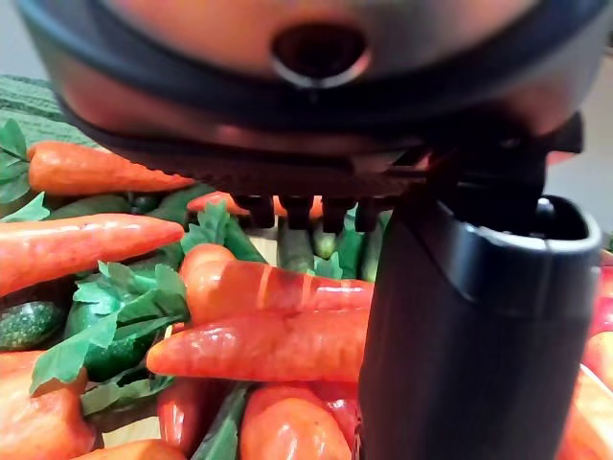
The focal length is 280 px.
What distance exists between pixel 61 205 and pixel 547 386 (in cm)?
30.4

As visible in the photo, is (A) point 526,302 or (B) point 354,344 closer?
(A) point 526,302

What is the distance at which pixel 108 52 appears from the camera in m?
0.040

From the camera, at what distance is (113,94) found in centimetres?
4.5

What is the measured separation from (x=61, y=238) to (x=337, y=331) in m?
0.150

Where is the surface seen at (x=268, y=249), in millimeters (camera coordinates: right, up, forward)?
(-48, -5, 269)

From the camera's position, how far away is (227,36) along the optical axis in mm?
37

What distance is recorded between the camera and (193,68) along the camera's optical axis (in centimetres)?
4.1

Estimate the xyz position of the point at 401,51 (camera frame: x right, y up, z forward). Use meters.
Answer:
(0.011, 0.026, 0.038)

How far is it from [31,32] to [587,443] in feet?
0.710

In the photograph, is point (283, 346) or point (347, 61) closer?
point (347, 61)

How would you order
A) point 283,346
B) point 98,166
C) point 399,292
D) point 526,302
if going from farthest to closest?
point 98,166, point 283,346, point 399,292, point 526,302

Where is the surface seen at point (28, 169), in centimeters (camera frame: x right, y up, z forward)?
(-21.5, 5.6, 20.7)

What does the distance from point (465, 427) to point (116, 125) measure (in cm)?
7.9

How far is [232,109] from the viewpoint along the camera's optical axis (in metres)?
0.045

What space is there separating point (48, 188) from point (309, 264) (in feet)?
0.689

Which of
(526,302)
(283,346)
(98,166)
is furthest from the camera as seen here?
(98,166)

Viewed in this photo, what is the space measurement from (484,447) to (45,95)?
1.826 feet

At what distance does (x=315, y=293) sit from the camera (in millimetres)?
153

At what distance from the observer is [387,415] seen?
62 mm

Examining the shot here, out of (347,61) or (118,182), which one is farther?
(118,182)

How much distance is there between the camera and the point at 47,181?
0.214 m

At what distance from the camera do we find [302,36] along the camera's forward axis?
3.7 cm
